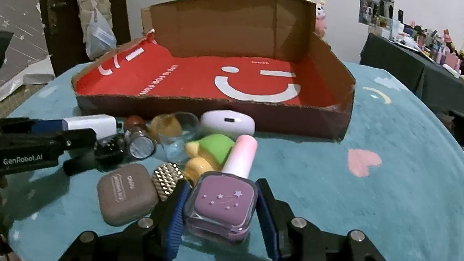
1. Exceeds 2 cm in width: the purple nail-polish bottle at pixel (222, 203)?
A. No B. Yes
B
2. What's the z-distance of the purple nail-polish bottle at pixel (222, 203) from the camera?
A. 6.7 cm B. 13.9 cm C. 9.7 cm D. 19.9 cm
C
